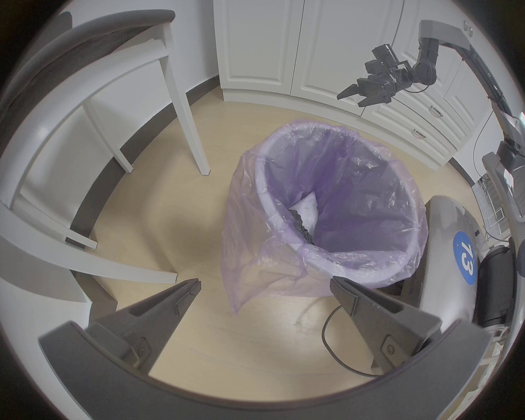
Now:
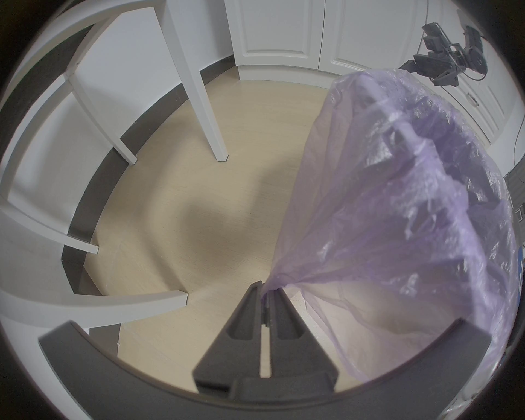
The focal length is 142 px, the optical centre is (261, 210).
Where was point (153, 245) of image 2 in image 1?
[149, 238]
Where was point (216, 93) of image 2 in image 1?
[202, 113]
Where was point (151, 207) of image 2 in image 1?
[147, 210]
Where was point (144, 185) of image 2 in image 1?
[141, 191]
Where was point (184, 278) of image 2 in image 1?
[175, 262]
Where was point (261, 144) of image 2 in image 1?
[236, 162]
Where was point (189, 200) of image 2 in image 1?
[179, 204]
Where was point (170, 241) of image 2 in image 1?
[164, 235]
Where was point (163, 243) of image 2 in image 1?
[158, 237]
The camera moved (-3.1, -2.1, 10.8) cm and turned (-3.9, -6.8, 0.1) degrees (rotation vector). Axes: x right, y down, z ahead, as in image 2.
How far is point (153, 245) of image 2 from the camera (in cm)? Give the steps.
Match in image 1: (149, 238)
Lens distortion: too large to triangulate
Depth ~ 26.7 cm
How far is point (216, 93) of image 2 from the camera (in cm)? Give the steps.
Match in image 1: (202, 113)
Lens distortion: too large to triangulate
Depth ~ 53.4 cm
